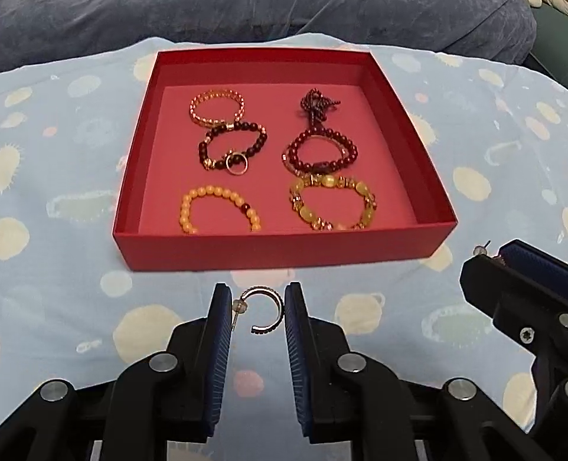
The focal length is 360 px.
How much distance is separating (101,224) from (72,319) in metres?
0.085

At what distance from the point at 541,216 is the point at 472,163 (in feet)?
0.333

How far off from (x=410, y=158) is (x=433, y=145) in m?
0.079

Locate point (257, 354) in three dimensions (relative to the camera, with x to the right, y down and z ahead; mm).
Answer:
(-16, 83, 233)

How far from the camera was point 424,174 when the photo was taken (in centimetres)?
28.8

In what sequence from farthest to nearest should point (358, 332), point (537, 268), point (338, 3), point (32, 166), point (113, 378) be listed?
point (338, 3)
point (32, 166)
point (358, 332)
point (113, 378)
point (537, 268)

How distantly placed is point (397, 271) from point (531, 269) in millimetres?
167

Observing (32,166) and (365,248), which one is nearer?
(365,248)

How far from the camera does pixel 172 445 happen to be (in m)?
0.191

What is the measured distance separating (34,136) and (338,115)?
1.107ft

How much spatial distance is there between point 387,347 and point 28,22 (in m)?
1.008

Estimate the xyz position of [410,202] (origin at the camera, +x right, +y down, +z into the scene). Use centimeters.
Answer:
(11.5, -2.4, 31.6)

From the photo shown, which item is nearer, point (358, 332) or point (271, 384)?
point (271, 384)

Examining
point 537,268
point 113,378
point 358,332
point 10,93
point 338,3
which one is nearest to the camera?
point 537,268

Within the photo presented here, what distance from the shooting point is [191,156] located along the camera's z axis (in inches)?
12.74

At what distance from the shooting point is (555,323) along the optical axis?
3.04 inches

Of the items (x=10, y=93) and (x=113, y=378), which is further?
(x=10, y=93)

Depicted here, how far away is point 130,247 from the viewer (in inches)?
8.83

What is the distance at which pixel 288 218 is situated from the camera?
0.967 ft

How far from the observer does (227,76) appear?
38.0cm

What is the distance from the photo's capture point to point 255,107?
0.371 meters

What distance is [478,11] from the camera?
2.805 ft

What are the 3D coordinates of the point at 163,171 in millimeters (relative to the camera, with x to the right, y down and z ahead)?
(-108, -52, 310)
